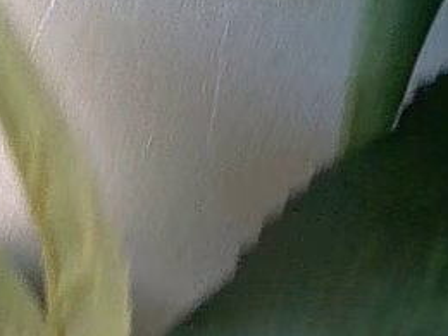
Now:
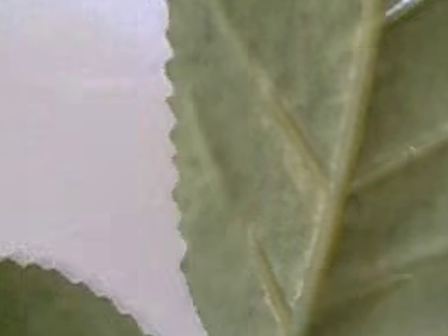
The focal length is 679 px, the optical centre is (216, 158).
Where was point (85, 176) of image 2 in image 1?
out of view
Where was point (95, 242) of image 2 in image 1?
out of view
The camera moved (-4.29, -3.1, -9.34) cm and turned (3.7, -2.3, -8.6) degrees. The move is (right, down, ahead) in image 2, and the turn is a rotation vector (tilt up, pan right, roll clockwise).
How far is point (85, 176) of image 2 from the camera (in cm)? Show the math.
In image 1: out of view, so can't triangulate
Depth ~ 19.6 cm
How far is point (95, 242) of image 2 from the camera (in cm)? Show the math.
In image 1: out of view, so can't triangulate
Depth ~ 19.9 cm
